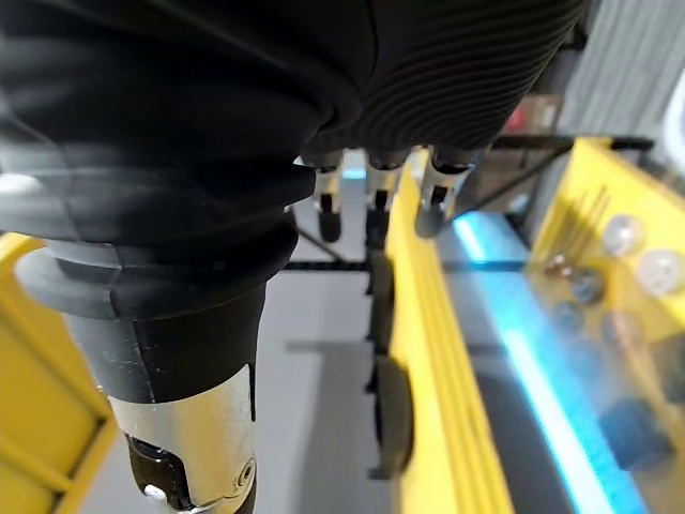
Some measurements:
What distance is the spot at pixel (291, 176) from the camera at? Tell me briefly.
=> Close to 2.6 inches.
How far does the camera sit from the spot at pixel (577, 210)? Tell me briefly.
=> Roughly 30.1 inches.
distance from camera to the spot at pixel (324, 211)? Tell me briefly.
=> I'd say 6.7 inches.
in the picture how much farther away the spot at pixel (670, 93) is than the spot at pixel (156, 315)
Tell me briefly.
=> Roughly 26.9 inches farther from the camera.
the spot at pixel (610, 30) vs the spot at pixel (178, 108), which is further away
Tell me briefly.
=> The spot at pixel (610, 30) is deeper.
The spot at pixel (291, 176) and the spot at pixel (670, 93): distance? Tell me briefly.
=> Close to 44.3 inches.
